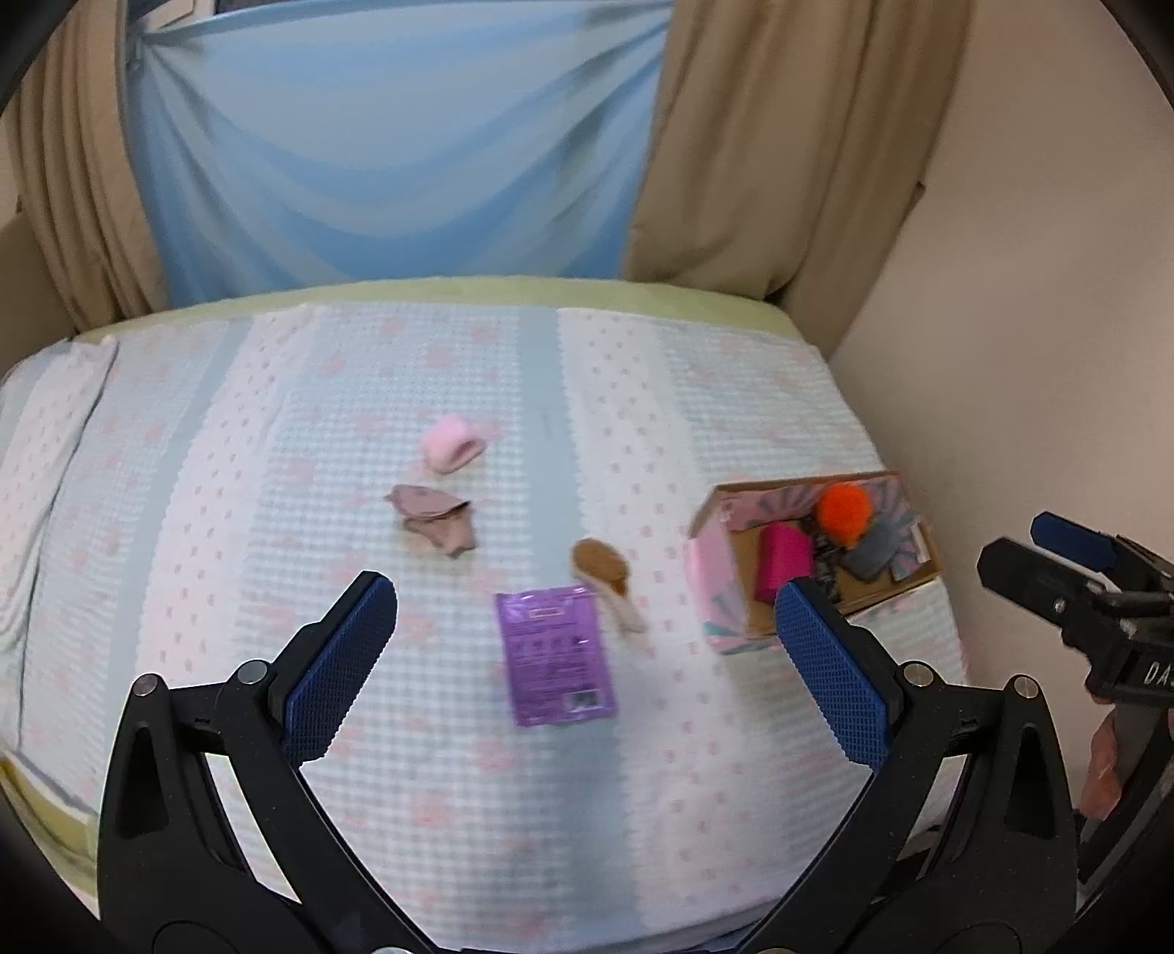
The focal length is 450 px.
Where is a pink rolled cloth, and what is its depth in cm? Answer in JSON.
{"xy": [452, 442], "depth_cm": 57.0}
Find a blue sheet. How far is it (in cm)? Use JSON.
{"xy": [397, 147], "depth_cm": 68.9}
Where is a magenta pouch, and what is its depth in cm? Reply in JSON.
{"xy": [784, 562], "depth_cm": 51.0}
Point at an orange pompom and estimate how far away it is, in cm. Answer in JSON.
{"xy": [844, 512], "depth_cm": 51.6}
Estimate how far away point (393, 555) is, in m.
0.477
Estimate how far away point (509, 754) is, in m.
0.367
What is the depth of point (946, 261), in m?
0.609
